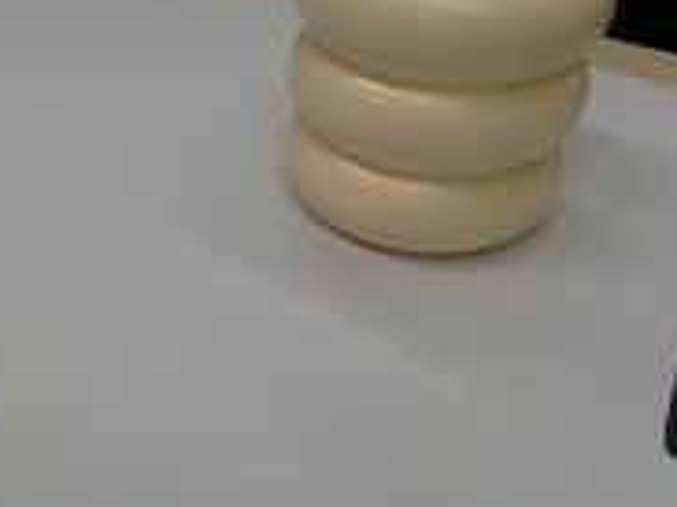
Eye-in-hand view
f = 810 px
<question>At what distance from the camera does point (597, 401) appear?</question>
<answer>approx. 0.247 meters</answer>
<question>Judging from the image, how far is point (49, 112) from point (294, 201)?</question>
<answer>approx. 0.130 meters</answer>
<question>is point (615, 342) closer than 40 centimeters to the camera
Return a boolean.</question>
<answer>true</answer>
